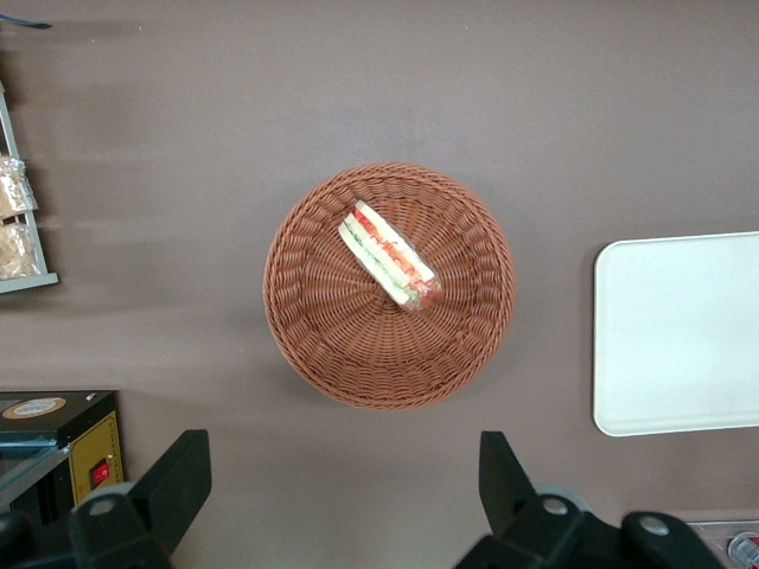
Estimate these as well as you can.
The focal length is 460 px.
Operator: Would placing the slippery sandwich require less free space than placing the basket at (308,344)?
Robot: yes
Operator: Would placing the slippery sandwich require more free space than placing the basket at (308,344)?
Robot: no
